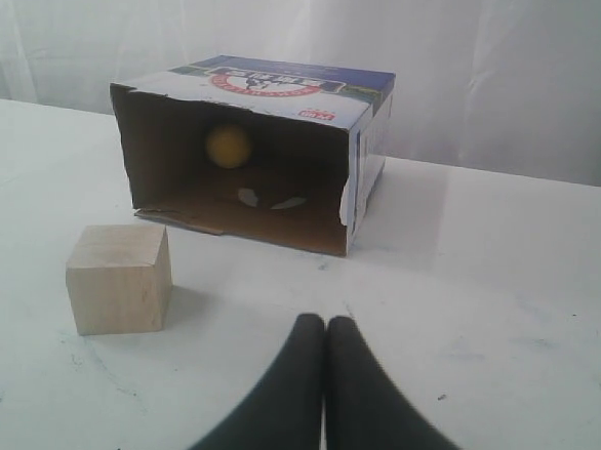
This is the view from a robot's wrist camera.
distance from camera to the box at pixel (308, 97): 46.5 cm
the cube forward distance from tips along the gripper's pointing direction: 21.5 cm
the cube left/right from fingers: 13.9 cm left
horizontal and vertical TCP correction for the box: 1.1 cm left and 1.3 cm up
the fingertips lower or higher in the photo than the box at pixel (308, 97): lower
